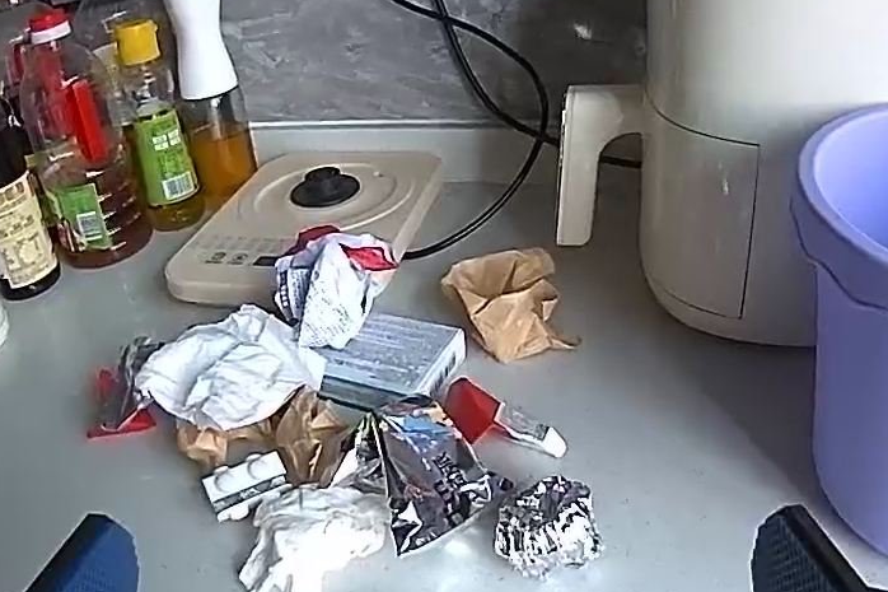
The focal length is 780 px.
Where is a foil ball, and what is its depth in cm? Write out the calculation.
Position in the image: (545, 526)
Endpoints: (494, 538), (593, 515)
Apparent size = √((593 − 494)² + (538 − 515)²) = 102 px
Real size ≈ 4.5 cm
Depth = focal length × real size ÷ apparent size = 780 × 4.5 ÷ 102 = 34.4 cm
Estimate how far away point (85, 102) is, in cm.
56.2
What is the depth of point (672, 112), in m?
0.416
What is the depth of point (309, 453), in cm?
37.6
